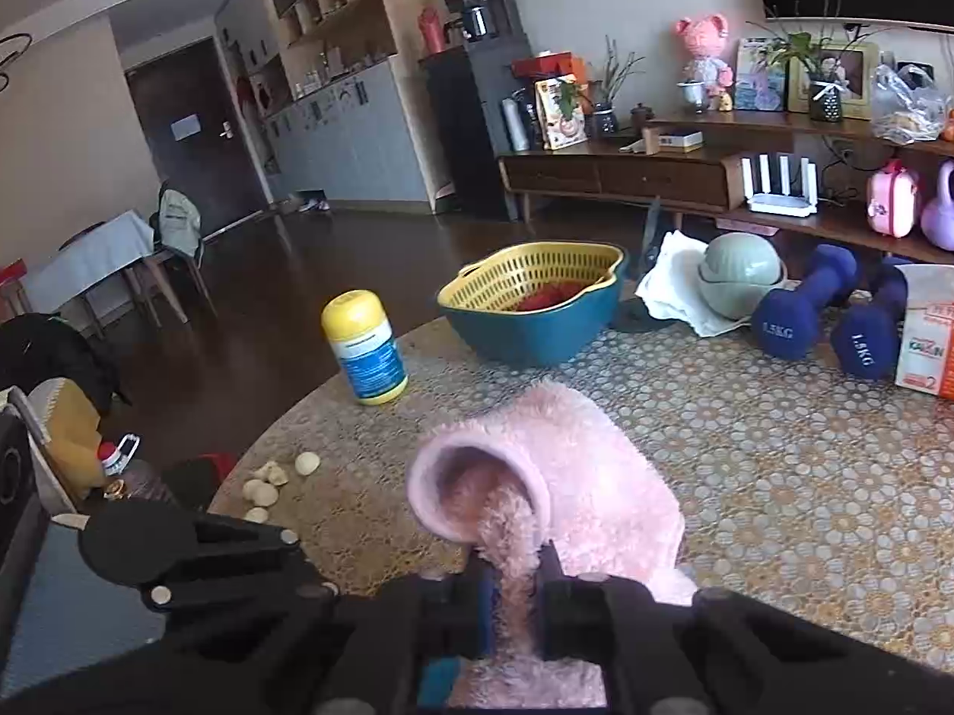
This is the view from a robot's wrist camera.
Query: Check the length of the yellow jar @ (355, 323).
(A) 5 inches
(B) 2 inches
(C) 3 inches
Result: (A)
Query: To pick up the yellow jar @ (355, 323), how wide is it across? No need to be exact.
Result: 2 inches.
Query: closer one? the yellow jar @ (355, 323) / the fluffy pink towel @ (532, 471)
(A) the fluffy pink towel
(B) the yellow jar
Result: (A)
